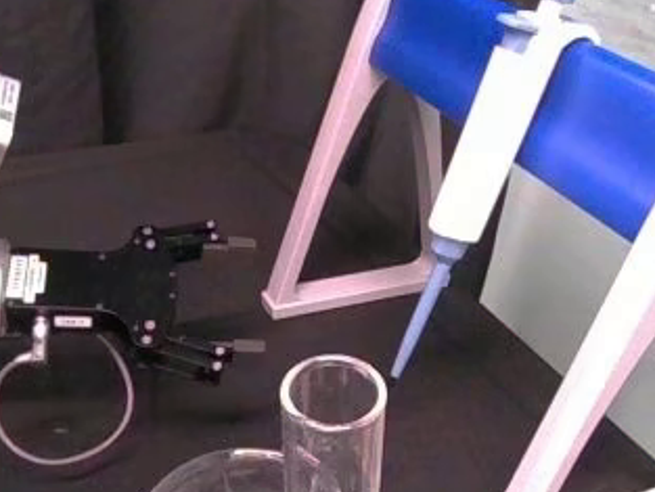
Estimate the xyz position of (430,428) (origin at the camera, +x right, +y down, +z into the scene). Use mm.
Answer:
(70, 126, 569)

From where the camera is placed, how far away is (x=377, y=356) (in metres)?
0.627

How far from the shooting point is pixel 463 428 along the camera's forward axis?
57.2 centimetres

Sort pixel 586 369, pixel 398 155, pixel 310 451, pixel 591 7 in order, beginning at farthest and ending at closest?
pixel 398 155, pixel 591 7, pixel 586 369, pixel 310 451

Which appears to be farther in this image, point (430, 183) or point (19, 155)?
point (19, 155)

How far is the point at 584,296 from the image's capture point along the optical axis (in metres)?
0.995

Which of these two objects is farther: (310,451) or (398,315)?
(398,315)

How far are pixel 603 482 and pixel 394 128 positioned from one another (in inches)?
21.59

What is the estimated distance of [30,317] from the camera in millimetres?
453

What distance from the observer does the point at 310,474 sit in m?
0.129

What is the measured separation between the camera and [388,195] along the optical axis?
1042 mm

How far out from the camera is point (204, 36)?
34.45 inches

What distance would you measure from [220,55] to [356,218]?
0.249 metres

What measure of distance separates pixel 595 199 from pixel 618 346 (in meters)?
0.074

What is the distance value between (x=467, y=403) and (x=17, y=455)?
12.16 inches

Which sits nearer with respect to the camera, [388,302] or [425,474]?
[425,474]

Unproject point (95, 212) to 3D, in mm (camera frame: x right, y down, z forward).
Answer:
(-220, -32, 769)

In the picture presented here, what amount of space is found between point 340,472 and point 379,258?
61.9cm

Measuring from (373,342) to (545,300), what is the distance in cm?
48.4

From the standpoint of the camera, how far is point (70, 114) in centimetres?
84.5

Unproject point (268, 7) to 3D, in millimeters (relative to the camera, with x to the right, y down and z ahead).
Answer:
(-63, -251, 881)

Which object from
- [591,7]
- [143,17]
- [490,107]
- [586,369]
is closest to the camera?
[586,369]

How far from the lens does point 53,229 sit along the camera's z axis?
0.737 meters
